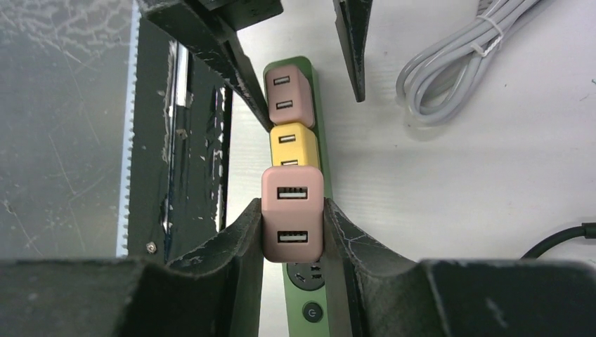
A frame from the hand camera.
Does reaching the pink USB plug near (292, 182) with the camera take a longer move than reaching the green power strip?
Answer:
no
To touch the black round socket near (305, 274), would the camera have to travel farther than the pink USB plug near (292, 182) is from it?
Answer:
yes
